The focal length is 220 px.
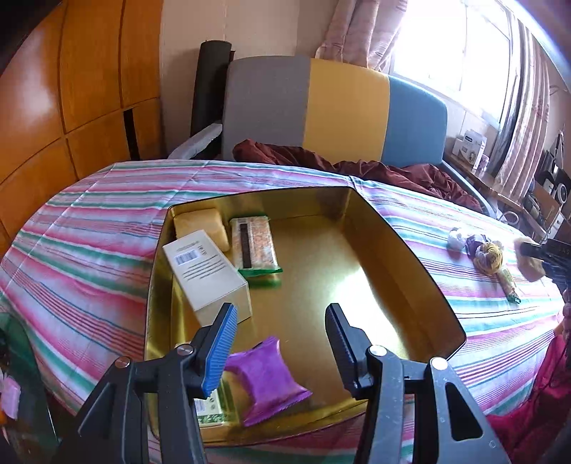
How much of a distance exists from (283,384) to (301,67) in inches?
42.56

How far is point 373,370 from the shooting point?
0.222ft

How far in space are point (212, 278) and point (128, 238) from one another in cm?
21.8

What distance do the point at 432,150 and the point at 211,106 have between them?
1.134 m

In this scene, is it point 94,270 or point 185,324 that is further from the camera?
point 94,270

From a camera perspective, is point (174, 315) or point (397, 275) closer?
point (174, 315)

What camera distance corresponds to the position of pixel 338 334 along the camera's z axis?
0.089 metres

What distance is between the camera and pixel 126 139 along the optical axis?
799mm

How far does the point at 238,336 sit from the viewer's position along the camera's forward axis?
7.90 inches

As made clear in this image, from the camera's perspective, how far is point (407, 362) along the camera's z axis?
0.225ft

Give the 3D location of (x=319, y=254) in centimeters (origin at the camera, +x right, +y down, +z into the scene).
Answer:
(5.2, 0.8, 28.9)

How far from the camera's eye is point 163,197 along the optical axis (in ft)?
1.216

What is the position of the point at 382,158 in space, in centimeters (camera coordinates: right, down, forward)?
(48.5, -42.7, 90.1)

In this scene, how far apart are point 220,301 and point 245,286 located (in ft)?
0.079

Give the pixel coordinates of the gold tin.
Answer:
[410,250]

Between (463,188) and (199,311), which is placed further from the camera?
(463,188)

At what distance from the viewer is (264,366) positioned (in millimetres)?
144

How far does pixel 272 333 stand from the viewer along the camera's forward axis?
20.6 cm
